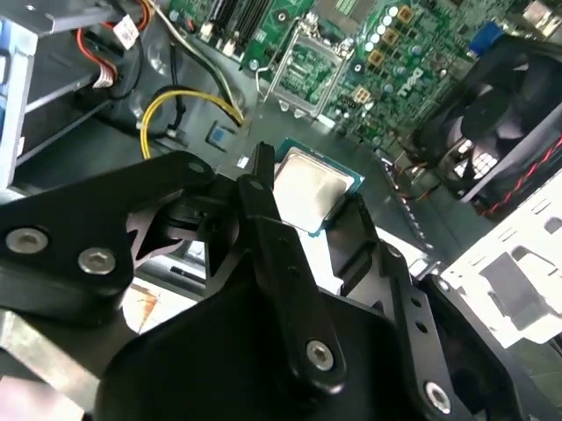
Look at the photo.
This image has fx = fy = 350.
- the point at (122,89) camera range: 31.3 cm
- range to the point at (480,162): 21.0 cm
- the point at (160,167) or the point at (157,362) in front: the point at (157,362)
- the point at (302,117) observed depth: 31.0 cm
